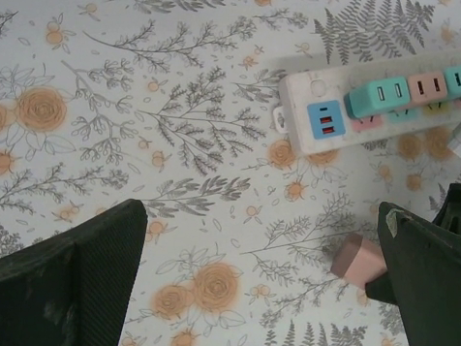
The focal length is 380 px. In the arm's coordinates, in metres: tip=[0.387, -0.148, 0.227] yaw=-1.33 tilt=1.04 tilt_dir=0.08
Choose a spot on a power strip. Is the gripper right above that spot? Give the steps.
Power strip: at (306, 92)
Where the gripper would land: (200, 213)
Gap right in the image ~ 0.093 m
Gap up in the image ~ 0.113 m
Image right, in the arm's axes = (cos(yaw), sin(yaw)) = (cos(-1.33), sin(-1.33)) = (0.238, -0.971)
Image up, in the arm's axes = (-sin(yaw), cos(yaw)) = (0.971, 0.238)
Move = gap right * image right + gap up * image up = 0.093 * (0.238, -0.971) + 0.113 * (0.971, 0.238) = (0.132, -0.063) m
New position = tip + move = (0.387, -0.148) + (0.132, -0.063) = (0.519, -0.211) m
Length of the move = sqrt(0.132**2 + (-0.063)**2) = 0.146 m
Lined up (within 0.02 m)? 0.146 >= 0.02, so no
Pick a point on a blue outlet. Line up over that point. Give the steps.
Blue outlet: at (325, 116)
Where the gripper would land: (200, 213)
Gap right in the image ~ 0.113 m
Gap up in the image ~ 0.092 m
Image right, in the arm's axes = (cos(yaw), sin(yaw)) = (cos(-1.33), sin(-1.33)) = (0.238, -0.971)
Image up, in the arm's axes = (-sin(yaw), cos(yaw)) = (0.971, 0.238)
Move = gap right * image right + gap up * image up = 0.113 * (0.238, -0.971) + 0.092 * (0.971, 0.238) = (0.116, -0.088) m
New position = tip + move = (0.387, -0.148) + (0.116, -0.088) = (0.503, -0.236) m
Length of the move = sqrt(0.116**2 + (-0.088)**2) = 0.146 m
Already lined up (within 0.02 m)? 0.146 >= 0.02, so no
